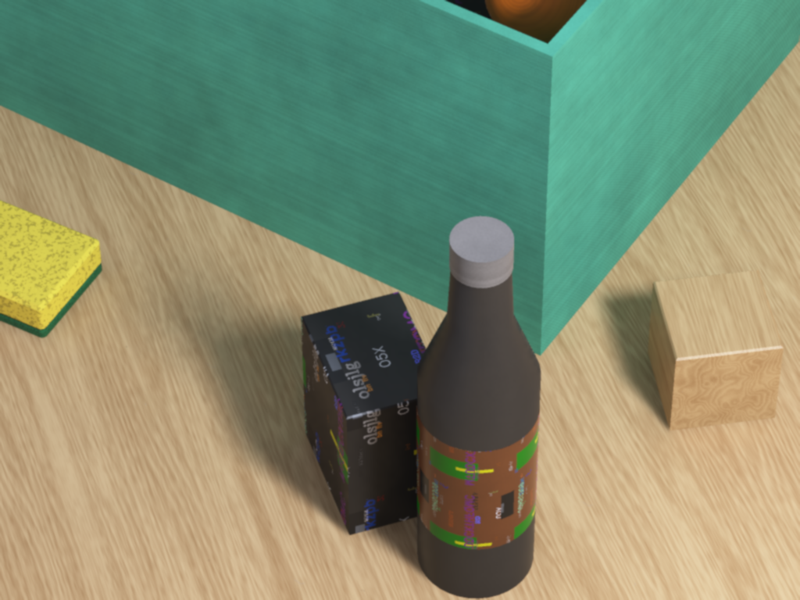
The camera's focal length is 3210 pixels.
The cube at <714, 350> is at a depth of 1.67 metres.
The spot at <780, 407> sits 1.72 metres from the camera.
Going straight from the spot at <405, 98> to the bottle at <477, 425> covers 0.22 metres.
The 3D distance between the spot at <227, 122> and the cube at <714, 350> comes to 0.30 metres.
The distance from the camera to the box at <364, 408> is 1.59 metres.
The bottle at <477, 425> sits 1.53 metres from the camera.
